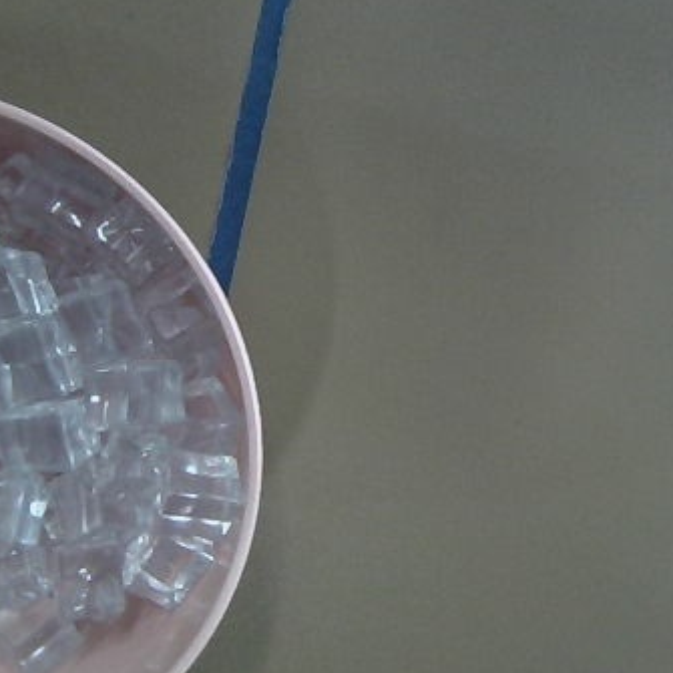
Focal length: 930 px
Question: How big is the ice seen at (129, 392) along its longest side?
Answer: I'd put the ice seen at (129, 392) at 1.2 in.

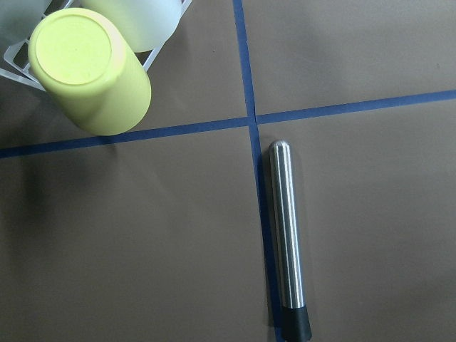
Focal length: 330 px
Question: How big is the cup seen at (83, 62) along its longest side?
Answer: I'd put the cup seen at (83, 62) at 3.7 in.

